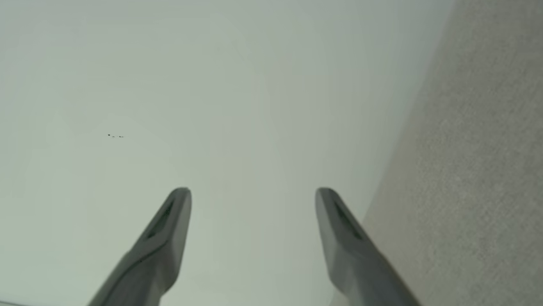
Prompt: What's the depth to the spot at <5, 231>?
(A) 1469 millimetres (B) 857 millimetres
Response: (B) 857 millimetres

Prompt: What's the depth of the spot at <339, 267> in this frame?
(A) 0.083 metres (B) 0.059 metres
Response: (A) 0.083 metres

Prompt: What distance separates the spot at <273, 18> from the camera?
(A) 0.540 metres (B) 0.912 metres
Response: (A) 0.540 metres

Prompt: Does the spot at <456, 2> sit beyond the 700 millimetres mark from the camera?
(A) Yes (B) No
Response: (B) No

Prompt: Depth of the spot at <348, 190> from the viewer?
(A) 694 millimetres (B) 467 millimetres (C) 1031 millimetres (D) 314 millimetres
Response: (A) 694 millimetres

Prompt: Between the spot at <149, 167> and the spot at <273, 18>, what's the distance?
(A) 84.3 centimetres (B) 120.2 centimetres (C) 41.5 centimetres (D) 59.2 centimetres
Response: (C) 41.5 centimetres

